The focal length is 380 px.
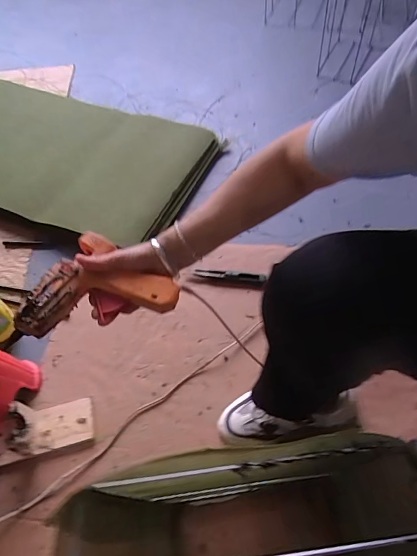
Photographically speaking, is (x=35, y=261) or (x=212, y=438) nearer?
(x=212, y=438)

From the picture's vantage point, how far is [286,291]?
1.298ft

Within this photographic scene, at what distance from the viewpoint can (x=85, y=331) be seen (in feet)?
2.791

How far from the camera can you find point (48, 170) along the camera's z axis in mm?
1009

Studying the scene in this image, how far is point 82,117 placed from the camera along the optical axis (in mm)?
1208

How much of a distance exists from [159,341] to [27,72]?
4.002 feet

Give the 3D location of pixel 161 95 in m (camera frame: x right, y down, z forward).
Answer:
(-0.161, -0.634, 1.326)

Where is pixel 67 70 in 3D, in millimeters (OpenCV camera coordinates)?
(-521, -772, 1436)

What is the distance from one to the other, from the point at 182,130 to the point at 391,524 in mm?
1046

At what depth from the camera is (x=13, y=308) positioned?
924mm

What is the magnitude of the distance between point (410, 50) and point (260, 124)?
1012mm

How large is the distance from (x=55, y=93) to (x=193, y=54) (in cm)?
52.9

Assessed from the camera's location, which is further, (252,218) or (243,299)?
(243,299)

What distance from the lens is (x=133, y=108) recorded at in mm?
1323

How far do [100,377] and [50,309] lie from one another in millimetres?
353

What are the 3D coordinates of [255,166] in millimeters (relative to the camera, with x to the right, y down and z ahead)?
(57, -135, 454)

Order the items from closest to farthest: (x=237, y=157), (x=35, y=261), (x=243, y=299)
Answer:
1. (x=243, y=299)
2. (x=35, y=261)
3. (x=237, y=157)

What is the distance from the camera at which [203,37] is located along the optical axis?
5.013 feet

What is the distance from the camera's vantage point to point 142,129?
108.3 centimetres

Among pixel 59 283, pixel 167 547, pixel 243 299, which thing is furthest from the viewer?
pixel 243 299

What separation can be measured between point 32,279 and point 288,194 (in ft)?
2.306

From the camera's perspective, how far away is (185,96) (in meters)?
1.315
